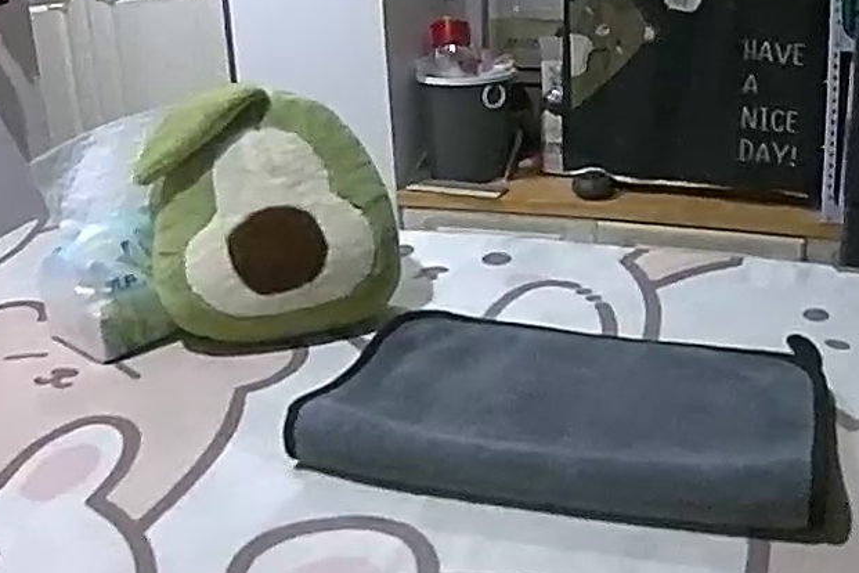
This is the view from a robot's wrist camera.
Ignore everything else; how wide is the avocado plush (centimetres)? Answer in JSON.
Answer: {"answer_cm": 16.9}
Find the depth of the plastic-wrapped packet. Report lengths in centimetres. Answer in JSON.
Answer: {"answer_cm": 67.8}
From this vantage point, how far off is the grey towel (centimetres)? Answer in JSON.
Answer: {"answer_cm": 60.7}
